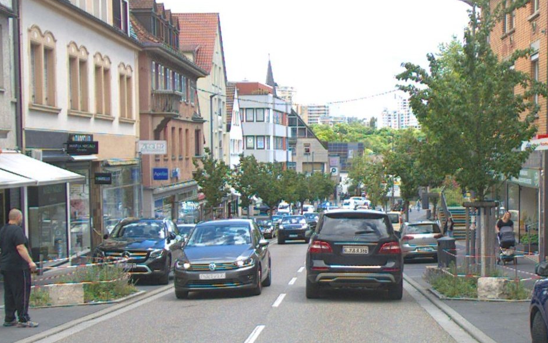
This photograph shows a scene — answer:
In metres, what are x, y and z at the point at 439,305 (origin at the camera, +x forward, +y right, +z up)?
(17.33, 3.07, -2.37)

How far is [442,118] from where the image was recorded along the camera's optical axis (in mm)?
18978

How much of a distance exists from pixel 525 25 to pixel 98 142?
15.2 meters

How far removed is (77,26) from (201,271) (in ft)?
54.3

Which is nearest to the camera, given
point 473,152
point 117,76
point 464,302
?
point 464,302

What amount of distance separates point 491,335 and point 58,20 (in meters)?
22.5

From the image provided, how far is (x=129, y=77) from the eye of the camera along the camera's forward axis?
42.1 meters

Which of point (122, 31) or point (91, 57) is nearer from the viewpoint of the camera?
point (91, 57)

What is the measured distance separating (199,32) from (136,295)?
62176mm

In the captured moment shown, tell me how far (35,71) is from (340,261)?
50.7ft

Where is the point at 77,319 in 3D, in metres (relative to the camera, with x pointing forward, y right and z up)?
(15.59, -3.16, -2.28)

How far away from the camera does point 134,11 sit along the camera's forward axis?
50082 millimetres

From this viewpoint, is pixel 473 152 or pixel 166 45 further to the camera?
pixel 166 45

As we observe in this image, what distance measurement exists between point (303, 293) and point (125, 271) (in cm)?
406

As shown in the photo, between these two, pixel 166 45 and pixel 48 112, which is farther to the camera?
pixel 166 45

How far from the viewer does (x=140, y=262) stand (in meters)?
23.6

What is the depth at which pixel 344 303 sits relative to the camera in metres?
17.3

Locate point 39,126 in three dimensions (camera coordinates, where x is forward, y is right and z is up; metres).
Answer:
(29.21, -6.98, 1.25)

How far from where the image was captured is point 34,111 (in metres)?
28.8

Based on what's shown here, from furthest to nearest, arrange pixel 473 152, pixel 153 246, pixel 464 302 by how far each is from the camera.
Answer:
1. pixel 153 246
2. pixel 473 152
3. pixel 464 302

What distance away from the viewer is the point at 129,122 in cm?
4146

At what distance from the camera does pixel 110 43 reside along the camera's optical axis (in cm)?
3854

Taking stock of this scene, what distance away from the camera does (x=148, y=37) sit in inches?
1819
